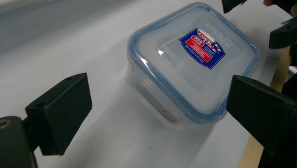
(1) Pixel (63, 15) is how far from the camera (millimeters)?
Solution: 176
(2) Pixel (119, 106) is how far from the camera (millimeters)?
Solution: 143
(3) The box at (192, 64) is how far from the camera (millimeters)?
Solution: 121
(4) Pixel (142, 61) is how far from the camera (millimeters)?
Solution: 112
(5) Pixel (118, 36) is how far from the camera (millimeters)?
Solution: 183
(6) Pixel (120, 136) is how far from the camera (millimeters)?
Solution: 131
